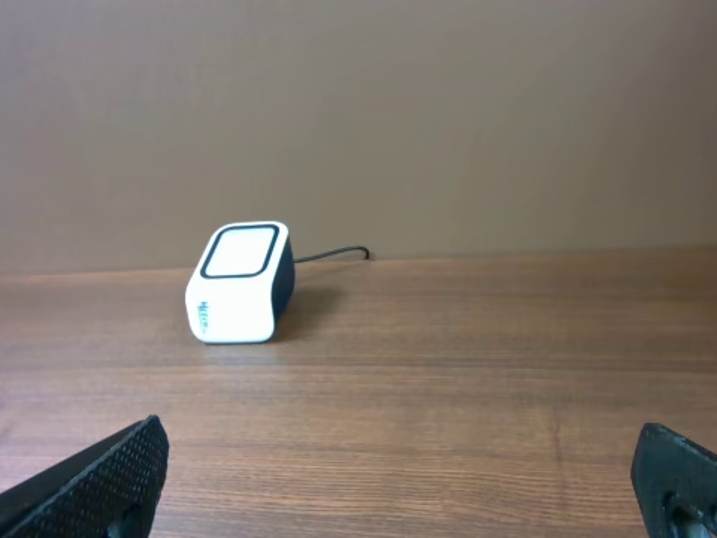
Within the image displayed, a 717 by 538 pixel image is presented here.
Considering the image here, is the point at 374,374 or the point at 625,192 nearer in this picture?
the point at 374,374

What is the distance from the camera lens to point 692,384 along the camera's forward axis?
1.149 feet

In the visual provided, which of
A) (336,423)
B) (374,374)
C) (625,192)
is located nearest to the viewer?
(336,423)

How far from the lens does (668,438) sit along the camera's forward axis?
8.0 cm

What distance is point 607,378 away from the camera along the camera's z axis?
37.1 cm

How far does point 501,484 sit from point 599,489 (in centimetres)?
5.9

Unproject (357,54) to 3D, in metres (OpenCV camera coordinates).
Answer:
(0.001, -0.240, 0.542)

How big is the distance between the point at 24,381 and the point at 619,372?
544mm

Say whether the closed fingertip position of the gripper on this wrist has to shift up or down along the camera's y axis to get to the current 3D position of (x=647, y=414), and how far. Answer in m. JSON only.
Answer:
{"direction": "down", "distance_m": 0.071}

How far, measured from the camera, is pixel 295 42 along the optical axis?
54.9 cm

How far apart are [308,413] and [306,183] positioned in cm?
32.3

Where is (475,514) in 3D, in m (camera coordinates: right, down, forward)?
(0.070, 0.146, 0.282)

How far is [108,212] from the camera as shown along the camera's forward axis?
2.279 feet

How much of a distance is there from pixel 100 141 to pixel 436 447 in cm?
57.4

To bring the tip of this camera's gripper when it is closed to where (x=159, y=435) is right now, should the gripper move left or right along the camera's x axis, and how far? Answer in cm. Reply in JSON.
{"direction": "left", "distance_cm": 4.6}

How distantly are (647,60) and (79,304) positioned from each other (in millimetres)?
726

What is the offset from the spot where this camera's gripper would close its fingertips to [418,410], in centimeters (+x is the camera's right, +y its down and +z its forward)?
(3.9, 7.4, 27.7)

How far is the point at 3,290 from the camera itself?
0.72m

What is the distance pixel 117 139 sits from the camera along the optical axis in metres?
0.64

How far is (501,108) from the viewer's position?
53.8cm

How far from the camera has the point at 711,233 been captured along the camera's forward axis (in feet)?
1.81

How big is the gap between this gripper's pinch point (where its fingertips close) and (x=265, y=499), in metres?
0.26

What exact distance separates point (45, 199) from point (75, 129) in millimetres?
122

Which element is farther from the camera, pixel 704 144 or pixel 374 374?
pixel 704 144

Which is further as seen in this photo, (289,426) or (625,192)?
(625,192)

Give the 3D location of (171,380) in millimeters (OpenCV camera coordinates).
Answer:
(-169, 102, 457)

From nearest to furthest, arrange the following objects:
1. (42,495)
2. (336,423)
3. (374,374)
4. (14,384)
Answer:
(42,495) → (336,423) → (374,374) → (14,384)
